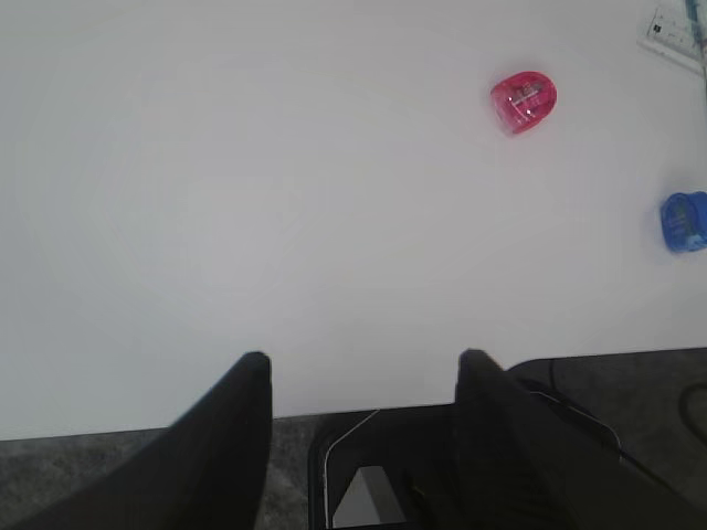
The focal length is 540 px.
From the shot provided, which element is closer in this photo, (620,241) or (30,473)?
(620,241)

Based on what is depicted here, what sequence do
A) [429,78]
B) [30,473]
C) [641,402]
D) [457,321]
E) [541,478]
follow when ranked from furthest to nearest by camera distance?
[641,402] > [30,473] > [429,78] > [457,321] > [541,478]

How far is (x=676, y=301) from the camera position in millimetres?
377

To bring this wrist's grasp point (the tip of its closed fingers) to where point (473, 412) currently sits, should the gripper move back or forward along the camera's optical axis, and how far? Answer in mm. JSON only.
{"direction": "back", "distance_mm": 18}

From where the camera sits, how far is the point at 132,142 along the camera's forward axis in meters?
0.353

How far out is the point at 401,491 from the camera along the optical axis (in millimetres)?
753

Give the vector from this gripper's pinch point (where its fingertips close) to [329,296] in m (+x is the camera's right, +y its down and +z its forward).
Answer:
(-0.018, 0.000, 0.230)

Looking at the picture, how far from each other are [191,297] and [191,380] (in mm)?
50

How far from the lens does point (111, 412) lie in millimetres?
325

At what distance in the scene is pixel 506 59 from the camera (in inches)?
15.43

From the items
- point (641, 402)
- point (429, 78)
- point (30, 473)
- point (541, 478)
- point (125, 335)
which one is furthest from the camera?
point (641, 402)

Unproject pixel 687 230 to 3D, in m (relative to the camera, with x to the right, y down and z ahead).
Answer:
(0.220, -0.011, 0.362)

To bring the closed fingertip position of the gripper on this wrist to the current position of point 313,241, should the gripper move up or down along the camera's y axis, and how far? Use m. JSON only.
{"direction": "up", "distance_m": 0.036}

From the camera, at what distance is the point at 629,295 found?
14.71 inches

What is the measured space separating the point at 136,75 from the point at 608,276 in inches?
13.56

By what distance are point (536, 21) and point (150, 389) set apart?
36.4 cm

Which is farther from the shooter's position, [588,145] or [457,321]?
[588,145]

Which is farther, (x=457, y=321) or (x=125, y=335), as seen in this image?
(x=457, y=321)

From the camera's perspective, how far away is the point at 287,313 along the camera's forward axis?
346 millimetres

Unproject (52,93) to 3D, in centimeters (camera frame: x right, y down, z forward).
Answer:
(-19.4, -9.9, 35.3)

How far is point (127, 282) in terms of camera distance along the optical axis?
0.338 m

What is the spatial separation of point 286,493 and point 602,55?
0.829 m

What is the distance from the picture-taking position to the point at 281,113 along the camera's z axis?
14.45 inches

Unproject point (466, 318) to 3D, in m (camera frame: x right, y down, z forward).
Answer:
(0.074, 0.047, 0.358)

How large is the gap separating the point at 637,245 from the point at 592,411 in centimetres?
82.9

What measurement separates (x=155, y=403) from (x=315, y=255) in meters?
0.132

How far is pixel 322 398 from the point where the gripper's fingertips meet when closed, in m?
0.229
